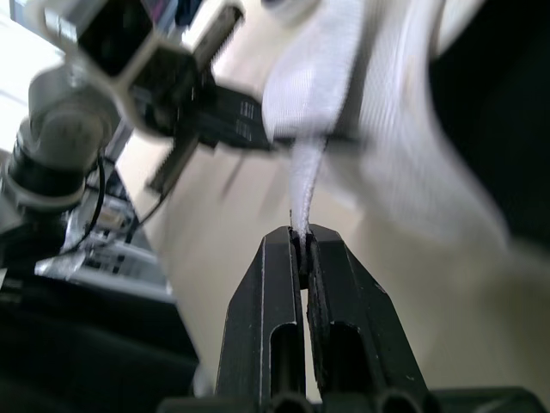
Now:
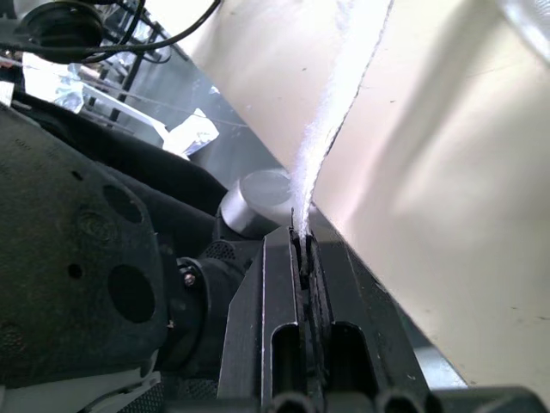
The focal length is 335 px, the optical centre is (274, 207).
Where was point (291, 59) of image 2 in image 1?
[217, 255]
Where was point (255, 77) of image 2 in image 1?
[192, 270]
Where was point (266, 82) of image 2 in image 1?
[199, 276]
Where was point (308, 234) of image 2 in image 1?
on the gripper
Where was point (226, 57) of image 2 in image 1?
[172, 245]
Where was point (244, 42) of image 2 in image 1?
[186, 232]
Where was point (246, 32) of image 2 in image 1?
[187, 222]
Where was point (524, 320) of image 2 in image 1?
out of view
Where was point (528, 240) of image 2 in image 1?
out of view
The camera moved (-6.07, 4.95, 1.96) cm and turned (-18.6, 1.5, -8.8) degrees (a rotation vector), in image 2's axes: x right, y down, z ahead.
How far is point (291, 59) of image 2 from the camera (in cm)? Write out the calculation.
Match in image 1: (217, 255)
Lens distortion: small
Without the rotation = (217, 255) rotated by (18.6, -1.5, 8.8) degrees = (209, 135)
Disparity in x = 209 − 291 = -82 px
Pixels from centre = 209 − 274 = -65 px
Depth = (focal length × move right − pixels from centre × move ahead) / disparity = (335 × (-6.07) − (-65) × 1.96) / (-82) = (-2033.45 − (-127.4)) / (-82) = -1906.05 / (-82) = 23.2 cm
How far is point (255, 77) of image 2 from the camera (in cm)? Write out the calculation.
Match in image 1: (192, 270)
Lens distortion: small
Without the rotation = (192, 270) rotated by (18.6, -1.5, 8.8) degrees = (182, 147)
Disparity in x = 182 − 255 = -73 px
Pixels from centre = 182 − 274 = -92 px
Depth = (focal length × move right − pixels from centre × move ahead) / disparity = (335 × (-6.07) − (-92) × 1.96) / (-73) = (-2033.45 − (-180.32)) / (-73) = -1853.13 / (-73) = 25.4 cm
